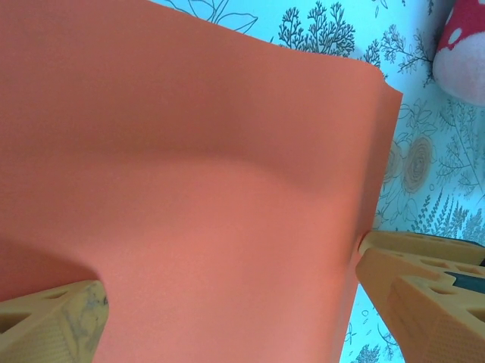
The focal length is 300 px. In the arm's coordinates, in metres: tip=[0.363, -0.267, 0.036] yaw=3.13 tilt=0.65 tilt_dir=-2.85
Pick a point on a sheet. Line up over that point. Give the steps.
Sheet: at (189, 166)
Going straight down, the gripper lands at: (203, 258)
Offset right in the image ≈ -0.003 m
Offset up in the image ≈ 0.037 m
Image right, in the arm's axes = (cos(yaw), sin(yaw)) = (cos(3.13), sin(3.13)) = (-1.000, 0.012)
Image up, in the arm's axes = (-sin(yaw), cos(yaw)) = (-0.012, -1.000)
Move = offset right × image right + offset up × image up = -0.003 × (-1.000, 0.012) + 0.037 × (-0.012, -1.000) = (0.003, -0.037) m
Goal = tip + move = (0.363, -0.267) + (0.003, -0.037) = (0.366, -0.304) m
Length of the move = √(0.003² + (-0.037)²) = 0.037 m
Lined up already (within 0.02 m)? 0.037 ≥ 0.02, so no
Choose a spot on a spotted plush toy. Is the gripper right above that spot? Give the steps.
Spotted plush toy: at (464, 45)
Going straight down, the gripper lands at: (203, 258)
Offset right in the image ≈ 0.136 m
Offset up in the image ≈ 0.083 m
Image right, in the arm's axes = (cos(yaw), sin(yaw)) = (cos(3.13), sin(3.13)) = (-1.000, 0.012)
Image up, in the arm's axes = (-sin(yaw), cos(yaw)) = (-0.012, -1.000)
Move = offset right × image right + offset up × image up = 0.136 × (-1.000, 0.012) + 0.083 × (-0.012, -1.000) = (-0.137, -0.081) m
Goal = tip + move = (0.363, -0.267) + (-0.137, -0.081) = (0.226, -0.348) m
Length of the move = √((-0.137)² + (-0.081)²) = 0.159 m
Lined up (within 0.02 m)? 0.159 ≥ 0.02, so no
